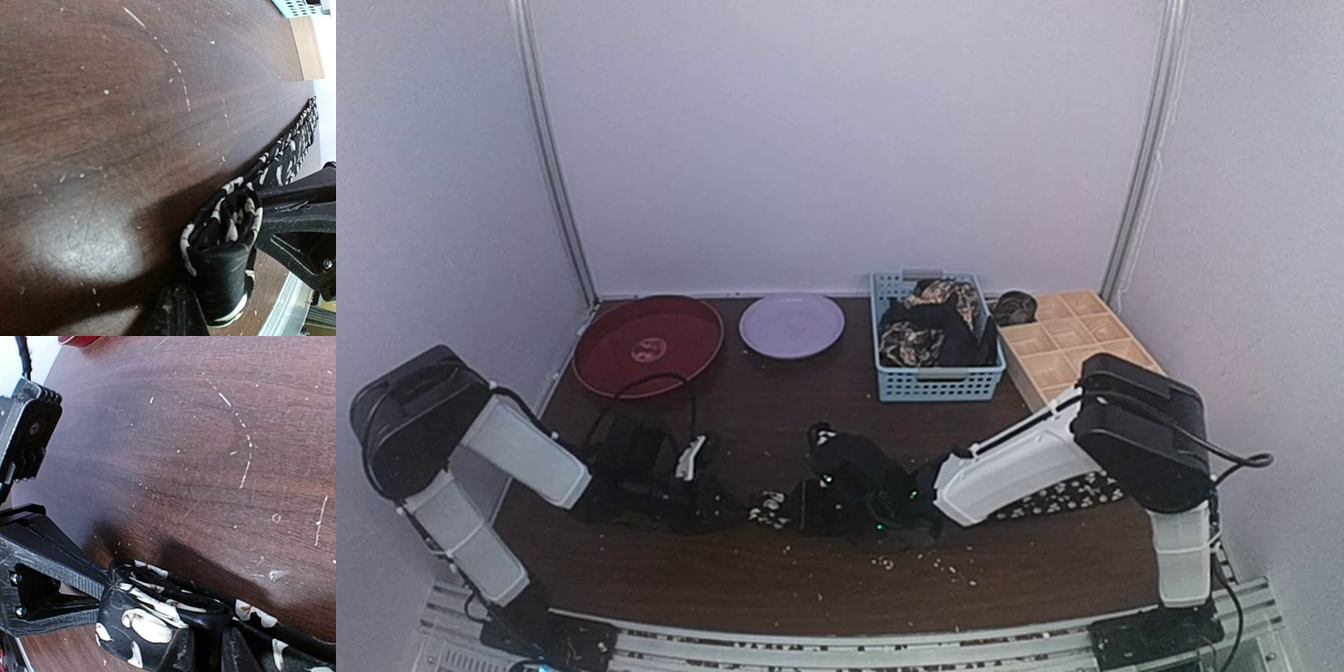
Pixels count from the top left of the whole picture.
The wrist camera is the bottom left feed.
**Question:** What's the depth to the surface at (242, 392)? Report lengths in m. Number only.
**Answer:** 0.119

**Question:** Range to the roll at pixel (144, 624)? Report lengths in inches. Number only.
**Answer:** 4.0

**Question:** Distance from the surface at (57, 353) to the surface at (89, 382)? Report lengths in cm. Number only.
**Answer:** 27.9

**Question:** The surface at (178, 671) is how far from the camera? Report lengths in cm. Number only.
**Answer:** 6.5

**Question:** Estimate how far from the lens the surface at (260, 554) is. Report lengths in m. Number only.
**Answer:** 0.098

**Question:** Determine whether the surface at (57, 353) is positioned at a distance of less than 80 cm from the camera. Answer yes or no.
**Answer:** yes

